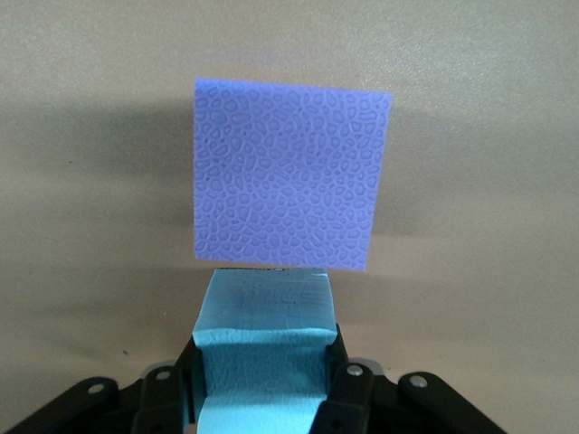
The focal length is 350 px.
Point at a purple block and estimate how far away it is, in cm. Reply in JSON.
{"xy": [288, 155], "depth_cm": 10.8}
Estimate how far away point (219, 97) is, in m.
0.104
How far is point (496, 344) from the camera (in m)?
0.199
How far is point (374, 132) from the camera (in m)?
0.106
